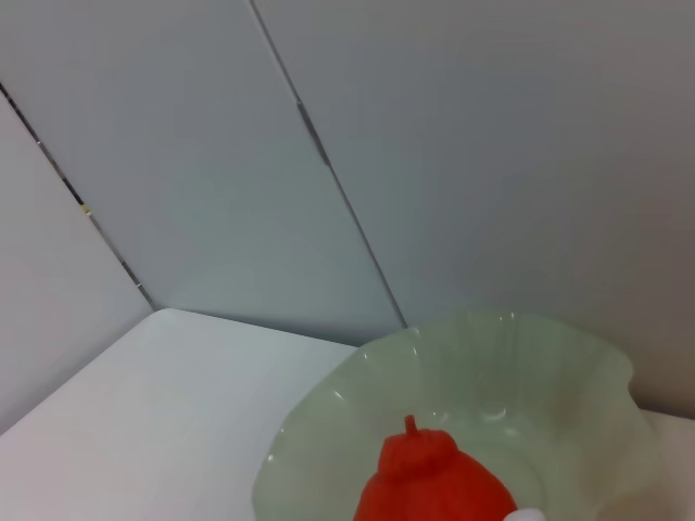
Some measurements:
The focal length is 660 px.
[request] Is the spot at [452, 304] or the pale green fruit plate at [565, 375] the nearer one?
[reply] the pale green fruit plate at [565, 375]
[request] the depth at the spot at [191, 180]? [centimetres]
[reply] 56.6 centimetres
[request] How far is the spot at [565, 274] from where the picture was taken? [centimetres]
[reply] 37.4 centimetres
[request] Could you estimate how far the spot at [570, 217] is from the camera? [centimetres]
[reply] 34.7 centimetres
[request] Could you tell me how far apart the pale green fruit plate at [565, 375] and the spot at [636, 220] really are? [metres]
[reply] 0.112 metres
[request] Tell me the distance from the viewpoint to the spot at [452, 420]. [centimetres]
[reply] 44.1 centimetres
